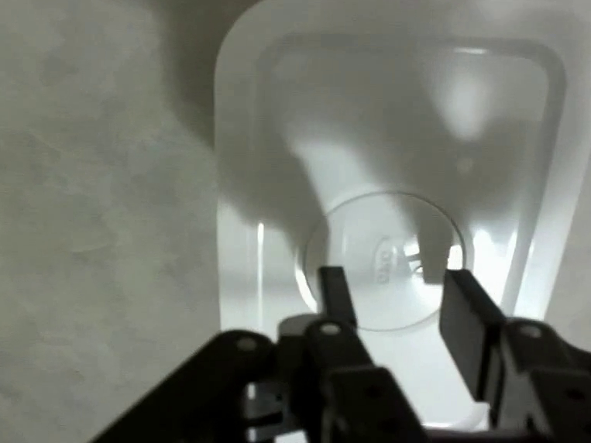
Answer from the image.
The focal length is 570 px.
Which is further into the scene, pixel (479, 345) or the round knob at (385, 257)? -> The round knob at (385, 257) is more distant.
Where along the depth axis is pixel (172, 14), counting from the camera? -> The depth is 0.313 meters.
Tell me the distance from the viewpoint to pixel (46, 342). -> About 0.421 meters.
